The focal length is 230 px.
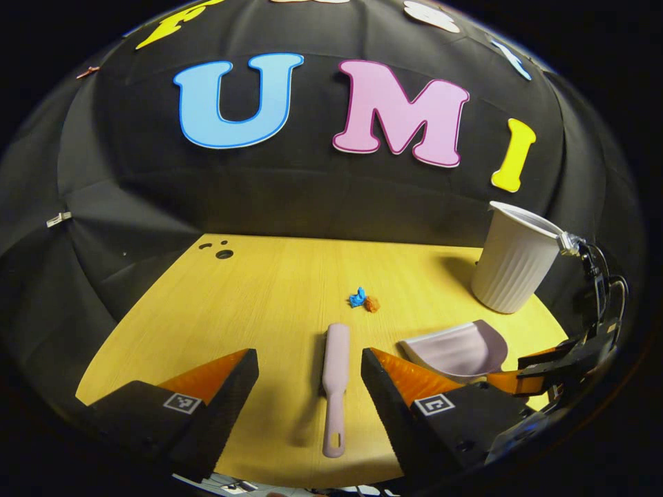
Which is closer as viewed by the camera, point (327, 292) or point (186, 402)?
point (186, 402)

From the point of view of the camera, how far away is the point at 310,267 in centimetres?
57.9

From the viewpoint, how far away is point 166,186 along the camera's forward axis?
520 millimetres

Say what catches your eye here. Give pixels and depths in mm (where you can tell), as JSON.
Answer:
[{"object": "wooden desktop", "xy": [252, 310], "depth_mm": 417}, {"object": "dustpan", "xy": [456, 348], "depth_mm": 330}, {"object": "small pale pink broom", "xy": [335, 387], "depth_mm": 226}, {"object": "bin", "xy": [514, 259]}]

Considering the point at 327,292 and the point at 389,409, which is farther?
the point at 327,292

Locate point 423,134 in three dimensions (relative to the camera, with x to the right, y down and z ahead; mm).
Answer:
(254, -343, 479)

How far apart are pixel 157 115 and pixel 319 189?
56.7cm

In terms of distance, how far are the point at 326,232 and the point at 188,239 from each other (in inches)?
19.00

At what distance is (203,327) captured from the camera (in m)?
0.353

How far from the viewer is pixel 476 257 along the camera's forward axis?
685 mm

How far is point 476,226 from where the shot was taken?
0.659 metres

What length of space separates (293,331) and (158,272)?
0.545 meters

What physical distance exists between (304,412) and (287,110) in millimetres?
686

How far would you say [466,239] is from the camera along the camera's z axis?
2.293 ft

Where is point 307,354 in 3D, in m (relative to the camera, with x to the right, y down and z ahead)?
(-0.037, 0.207, 0.338)

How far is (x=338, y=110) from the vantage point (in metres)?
0.445

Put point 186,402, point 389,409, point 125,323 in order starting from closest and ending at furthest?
point 186,402 < point 389,409 < point 125,323

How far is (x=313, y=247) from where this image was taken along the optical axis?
67.7cm
